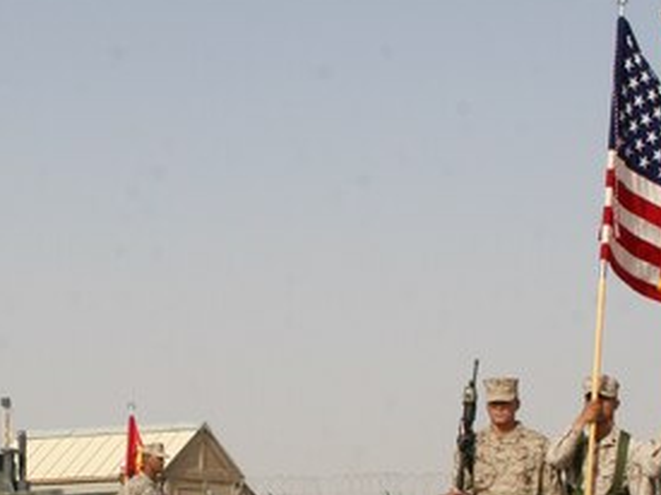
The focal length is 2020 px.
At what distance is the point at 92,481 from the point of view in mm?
35677

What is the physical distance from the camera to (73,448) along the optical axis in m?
36.5

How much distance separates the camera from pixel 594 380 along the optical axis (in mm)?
11661

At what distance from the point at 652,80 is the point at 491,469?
3004 mm

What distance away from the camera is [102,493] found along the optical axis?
3151cm

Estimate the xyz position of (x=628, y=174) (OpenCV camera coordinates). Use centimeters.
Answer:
(186, -46, 1281)

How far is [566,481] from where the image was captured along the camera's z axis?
1177cm

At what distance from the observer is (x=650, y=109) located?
42.8 feet

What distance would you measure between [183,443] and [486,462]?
76.6 ft

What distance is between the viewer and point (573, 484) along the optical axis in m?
11.8

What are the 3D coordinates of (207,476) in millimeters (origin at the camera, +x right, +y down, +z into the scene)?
(-2120, 3977, 34891)

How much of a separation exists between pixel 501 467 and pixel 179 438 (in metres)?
23.8

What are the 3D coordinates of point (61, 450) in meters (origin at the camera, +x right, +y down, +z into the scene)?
(-4.89, 3.70, 36.53)

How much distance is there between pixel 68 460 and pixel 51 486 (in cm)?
71

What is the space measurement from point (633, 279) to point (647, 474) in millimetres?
1529

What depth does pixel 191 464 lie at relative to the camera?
3448cm

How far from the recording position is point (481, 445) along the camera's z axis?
465 inches
